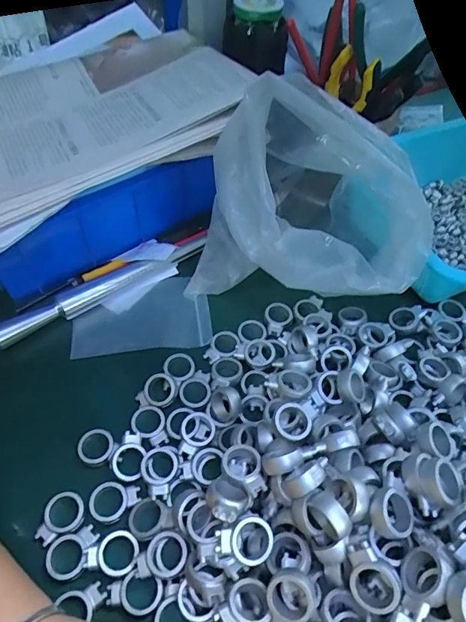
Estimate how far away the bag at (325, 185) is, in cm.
34.9
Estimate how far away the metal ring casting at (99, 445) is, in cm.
31.6
